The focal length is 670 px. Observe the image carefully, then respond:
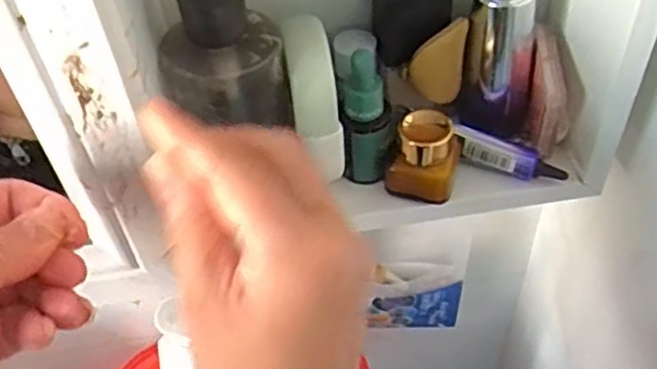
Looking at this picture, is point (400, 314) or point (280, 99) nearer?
point (280, 99)

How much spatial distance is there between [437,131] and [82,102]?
0.180m

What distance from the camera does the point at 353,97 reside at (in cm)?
35.4

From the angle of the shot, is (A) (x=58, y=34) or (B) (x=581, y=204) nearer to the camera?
(A) (x=58, y=34)

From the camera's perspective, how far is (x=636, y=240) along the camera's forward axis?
405mm

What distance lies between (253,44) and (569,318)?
352 millimetres

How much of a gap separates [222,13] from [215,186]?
108mm

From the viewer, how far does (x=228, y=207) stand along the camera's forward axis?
23.0 cm

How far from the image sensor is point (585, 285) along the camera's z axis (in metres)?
0.486

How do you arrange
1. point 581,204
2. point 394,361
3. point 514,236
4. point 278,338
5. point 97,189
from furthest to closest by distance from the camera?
point 394,361
point 514,236
point 581,204
point 97,189
point 278,338

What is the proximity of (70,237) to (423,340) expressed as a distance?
82.8 centimetres

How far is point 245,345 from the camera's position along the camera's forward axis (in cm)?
22.6

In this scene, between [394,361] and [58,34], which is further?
[394,361]

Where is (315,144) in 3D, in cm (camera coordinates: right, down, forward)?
(-0.7, -2.1, 35.3)

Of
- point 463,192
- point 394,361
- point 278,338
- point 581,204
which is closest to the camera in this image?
point 278,338

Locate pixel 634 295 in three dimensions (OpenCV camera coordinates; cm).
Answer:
(19.1, 6.9, 41.9)

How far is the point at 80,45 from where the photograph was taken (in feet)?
0.805

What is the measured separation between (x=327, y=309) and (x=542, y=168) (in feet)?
0.666

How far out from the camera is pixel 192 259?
0.237 metres

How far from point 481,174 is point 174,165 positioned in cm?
20.9

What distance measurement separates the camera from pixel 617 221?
426 millimetres

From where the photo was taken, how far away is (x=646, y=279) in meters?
0.400

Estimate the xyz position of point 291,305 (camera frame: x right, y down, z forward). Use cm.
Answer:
(-1.2, 4.0, 22.0)
